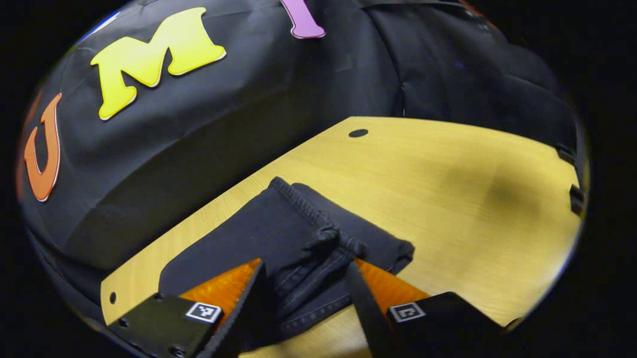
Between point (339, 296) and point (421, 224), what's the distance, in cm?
11.5cm
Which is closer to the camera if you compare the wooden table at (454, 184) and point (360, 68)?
the wooden table at (454, 184)
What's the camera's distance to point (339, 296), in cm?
12.7cm
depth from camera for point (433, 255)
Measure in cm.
14.0cm
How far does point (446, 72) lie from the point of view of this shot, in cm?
43.2cm
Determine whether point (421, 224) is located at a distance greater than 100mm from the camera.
yes
